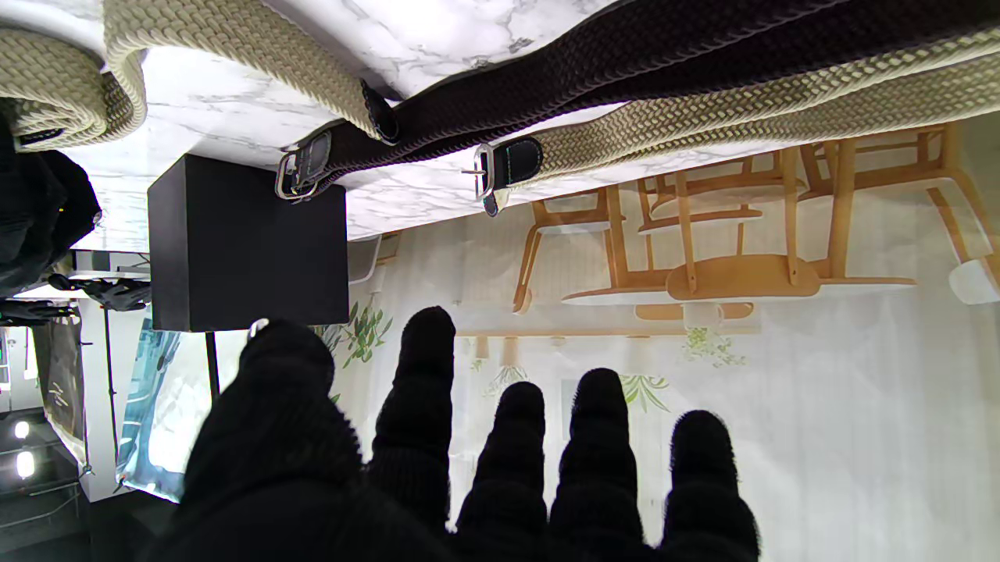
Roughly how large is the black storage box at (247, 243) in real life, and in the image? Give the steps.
Actual span: about 13.9 cm
Opposite edges: (245, 165), (250, 323)
Span in the image = sqrt((250 - 245)^2 + (323 - 165)^2) = 158 px
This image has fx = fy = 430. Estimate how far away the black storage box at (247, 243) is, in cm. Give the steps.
Distance = focal length * actual span / span in the image = 430 * 13.9 / 158 = 37.8 cm
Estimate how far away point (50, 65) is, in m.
0.194
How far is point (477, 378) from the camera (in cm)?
74.1
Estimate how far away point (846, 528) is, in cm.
48.6
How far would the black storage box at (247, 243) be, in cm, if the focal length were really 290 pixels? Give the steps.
Distance = focal length * actual span / span in the image = 290 * 13.9 / 158 = 25.5 cm
